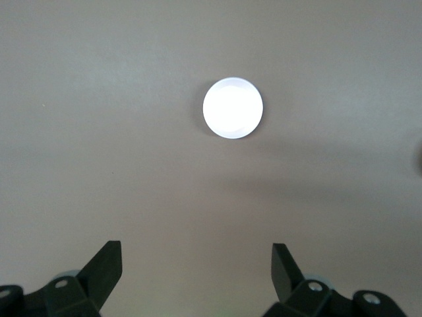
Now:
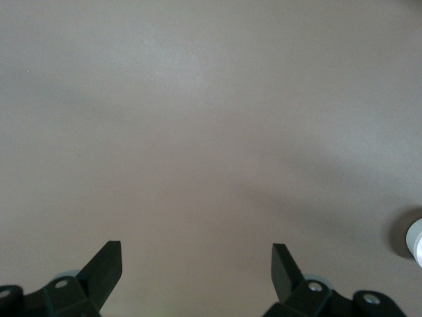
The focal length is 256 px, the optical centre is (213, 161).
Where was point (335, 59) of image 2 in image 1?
[331, 17]
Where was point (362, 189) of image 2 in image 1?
[385, 129]
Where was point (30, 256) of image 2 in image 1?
hidden
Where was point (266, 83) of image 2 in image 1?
[274, 56]
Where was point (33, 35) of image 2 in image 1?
[41, 68]
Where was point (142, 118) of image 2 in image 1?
[165, 120]
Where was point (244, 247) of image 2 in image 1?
[291, 215]
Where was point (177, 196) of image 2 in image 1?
[217, 185]
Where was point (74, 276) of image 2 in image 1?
on the gripper
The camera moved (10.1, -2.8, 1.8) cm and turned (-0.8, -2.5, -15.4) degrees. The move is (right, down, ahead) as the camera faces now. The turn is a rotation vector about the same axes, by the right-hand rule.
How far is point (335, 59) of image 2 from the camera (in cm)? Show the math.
In image 1: (331, 17)
Lens distortion: small
With the camera's turn undone = (331, 17) rotated by (0.8, 2.5, 15.4) degrees = (382, 48)
Parallax in x = 382 - 335 = 47 px
Pixels from centre = 382 - 213 = 169 px
Depth = (focal length * move right - pixels from centre * move ahead) / parallax = (256 * 10.1 - 169 * 1.8) / 47 = (2585.6 - 304.2) / 47 = 2281.4 / 47 = 48.5 cm
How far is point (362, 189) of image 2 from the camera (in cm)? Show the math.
In image 1: (385, 129)
Lens distortion: small
With the camera's turn undone = (385, 129) rotated by (0.8, 2.5, 15.4) degrees = (405, 174)
Parallax in x = 405 - 362 = 43 px
Pixels from centre = 405 - 213 = 192 px
Depth = (focal length * move right - pixels from centre * move ahead) / parallax = (256 * 10.1 - 192 * 1.8) / 43 = (2585.6 - 345.6) / 43 = 2240 / 43 = 52.1 cm
